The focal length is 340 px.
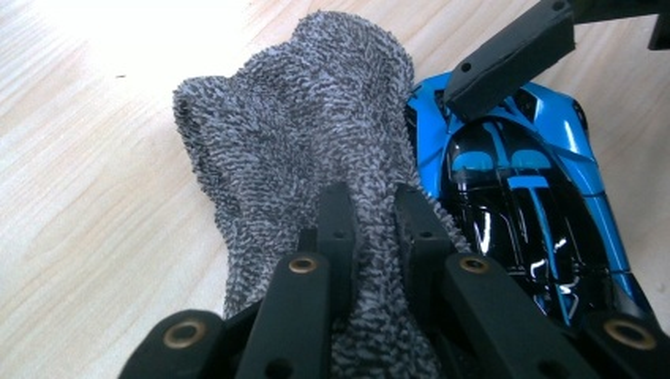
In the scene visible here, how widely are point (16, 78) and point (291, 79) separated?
0.521ft

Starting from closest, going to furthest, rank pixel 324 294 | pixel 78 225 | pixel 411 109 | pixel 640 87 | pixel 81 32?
pixel 324 294 < pixel 411 109 < pixel 78 225 < pixel 640 87 < pixel 81 32

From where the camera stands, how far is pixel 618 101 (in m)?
0.153

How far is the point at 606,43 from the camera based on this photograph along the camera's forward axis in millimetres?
167

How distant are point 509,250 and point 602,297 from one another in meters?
0.026

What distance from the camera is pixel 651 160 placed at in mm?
141

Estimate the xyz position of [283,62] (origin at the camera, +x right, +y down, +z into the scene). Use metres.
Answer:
(-0.015, -0.037, 0.101)

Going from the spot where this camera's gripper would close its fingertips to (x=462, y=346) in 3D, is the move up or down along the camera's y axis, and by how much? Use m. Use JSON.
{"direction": "down", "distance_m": 0.023}

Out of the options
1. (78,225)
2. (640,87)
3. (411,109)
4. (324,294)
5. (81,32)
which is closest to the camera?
(324,294)

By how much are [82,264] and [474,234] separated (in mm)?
141

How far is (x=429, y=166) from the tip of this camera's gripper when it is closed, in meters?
0.025

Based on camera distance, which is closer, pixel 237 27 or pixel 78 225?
pixel 78 225

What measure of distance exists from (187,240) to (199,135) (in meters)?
0.047

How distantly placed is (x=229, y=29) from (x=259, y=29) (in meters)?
0.016

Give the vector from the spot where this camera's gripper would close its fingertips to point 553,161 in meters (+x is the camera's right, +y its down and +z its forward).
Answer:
(0.063, -0.016, 0.002)

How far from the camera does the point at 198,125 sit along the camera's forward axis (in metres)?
0.105

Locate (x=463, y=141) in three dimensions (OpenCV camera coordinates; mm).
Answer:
(45, -17, 119)

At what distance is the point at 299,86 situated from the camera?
0.100 meters

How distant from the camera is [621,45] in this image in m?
0.167

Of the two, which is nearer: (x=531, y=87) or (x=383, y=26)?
(x=531, y=87)

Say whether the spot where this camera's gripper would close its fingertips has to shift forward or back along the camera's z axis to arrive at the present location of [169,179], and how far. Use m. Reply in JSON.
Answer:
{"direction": "forward", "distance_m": 0.030}

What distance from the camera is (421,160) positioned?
0.112 meters

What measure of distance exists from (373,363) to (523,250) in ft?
0.178

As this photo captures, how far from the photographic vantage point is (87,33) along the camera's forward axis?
0.580ft

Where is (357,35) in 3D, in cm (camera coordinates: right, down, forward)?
(0.7, -4.7, 10.5)

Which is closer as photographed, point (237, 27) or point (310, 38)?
point (310, 38)

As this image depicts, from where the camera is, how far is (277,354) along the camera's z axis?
0.161 feet
